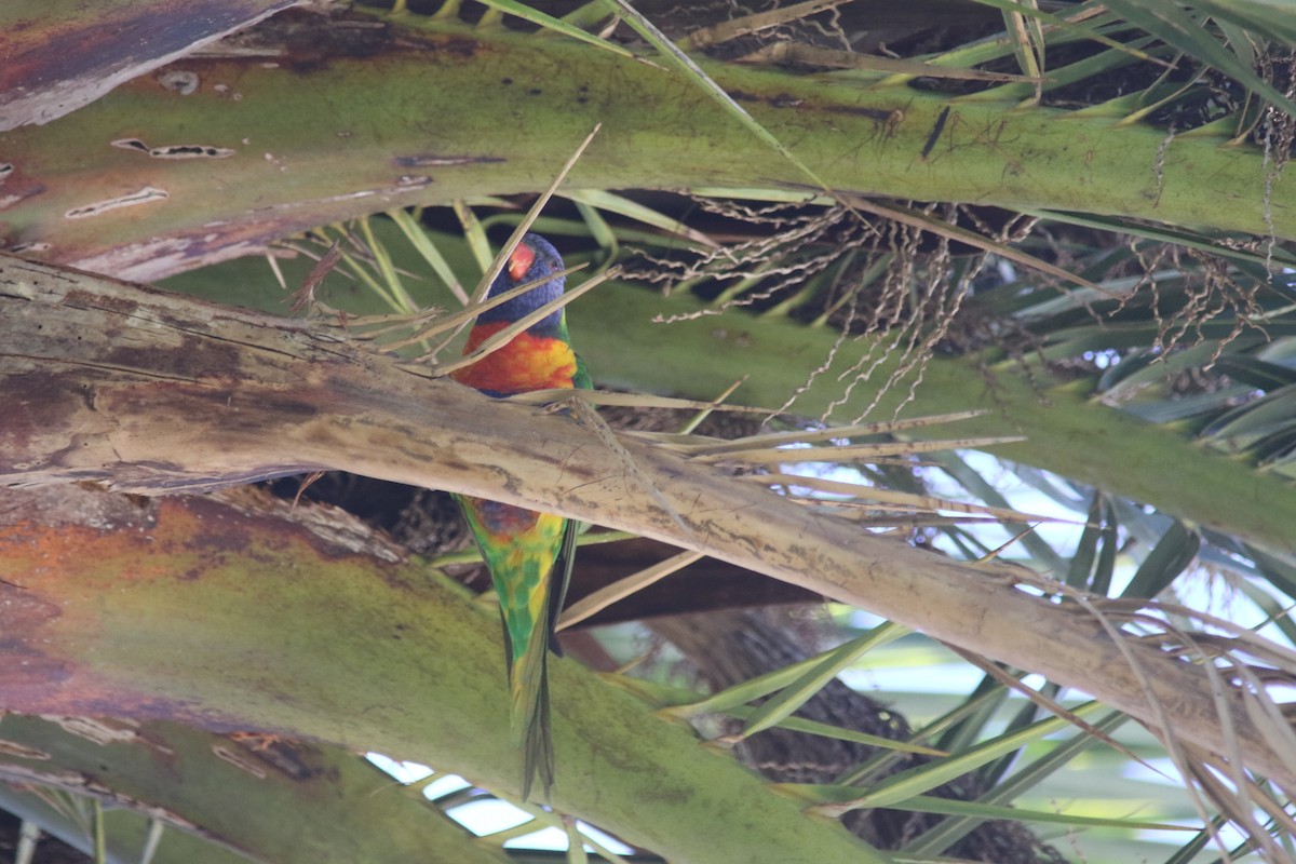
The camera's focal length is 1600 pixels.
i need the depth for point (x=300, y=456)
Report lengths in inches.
22.5
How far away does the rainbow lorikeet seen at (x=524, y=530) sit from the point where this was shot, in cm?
78.0
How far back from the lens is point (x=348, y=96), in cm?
67.4
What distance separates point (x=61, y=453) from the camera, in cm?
57.0
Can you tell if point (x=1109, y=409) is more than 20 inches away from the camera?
yep
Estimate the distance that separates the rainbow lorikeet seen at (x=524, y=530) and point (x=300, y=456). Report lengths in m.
0.221
